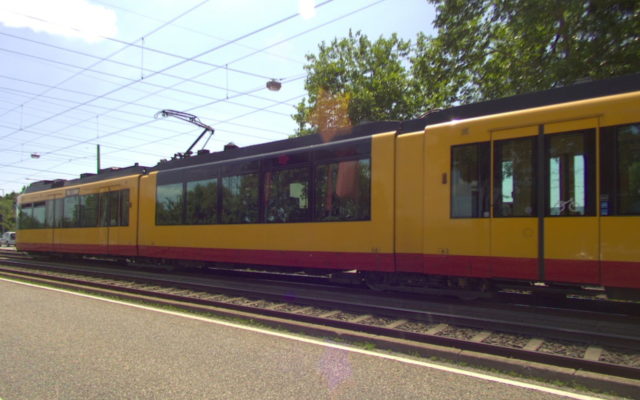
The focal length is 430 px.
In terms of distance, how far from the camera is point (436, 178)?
332 inches

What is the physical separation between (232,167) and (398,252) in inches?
209

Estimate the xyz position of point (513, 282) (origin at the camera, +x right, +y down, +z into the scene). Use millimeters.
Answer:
(3334, 1409, 7782)

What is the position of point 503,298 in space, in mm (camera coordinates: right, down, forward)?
(3213, 1698, 7874)

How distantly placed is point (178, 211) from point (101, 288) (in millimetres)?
3276

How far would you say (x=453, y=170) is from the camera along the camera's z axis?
27.1 feet

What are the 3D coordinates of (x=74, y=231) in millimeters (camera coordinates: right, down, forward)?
(-10322, 1268, 17358)

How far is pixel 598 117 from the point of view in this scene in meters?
7.06

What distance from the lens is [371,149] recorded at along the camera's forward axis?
9.06m

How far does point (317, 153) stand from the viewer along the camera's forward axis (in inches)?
398

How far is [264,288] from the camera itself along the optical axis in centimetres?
1033

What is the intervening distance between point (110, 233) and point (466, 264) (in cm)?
1289

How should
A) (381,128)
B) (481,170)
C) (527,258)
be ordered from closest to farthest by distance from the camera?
(527,258), (481,170), (381,128)

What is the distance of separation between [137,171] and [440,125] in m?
10.8

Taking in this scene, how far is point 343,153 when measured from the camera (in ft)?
32.0

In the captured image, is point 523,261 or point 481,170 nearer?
point 523,261

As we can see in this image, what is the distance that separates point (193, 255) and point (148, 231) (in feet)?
8.27

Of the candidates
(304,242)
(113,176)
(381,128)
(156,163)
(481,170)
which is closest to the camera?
(481,170)

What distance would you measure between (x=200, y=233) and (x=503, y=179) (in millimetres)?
8243

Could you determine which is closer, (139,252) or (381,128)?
(381,128)

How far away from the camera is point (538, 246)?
7376 mm

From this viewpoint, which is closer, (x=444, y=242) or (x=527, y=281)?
(x=527, y=281)

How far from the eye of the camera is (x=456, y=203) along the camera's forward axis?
26.9 feet
